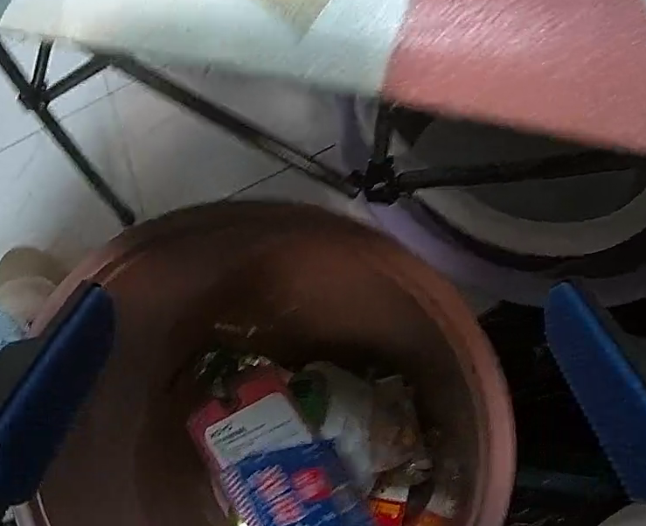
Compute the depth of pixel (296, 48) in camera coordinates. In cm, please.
13.6 cm

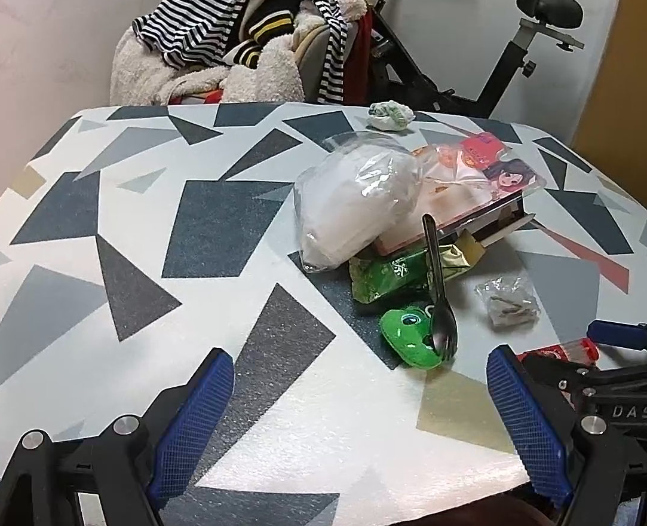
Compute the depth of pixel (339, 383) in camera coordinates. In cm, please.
21.6 cm

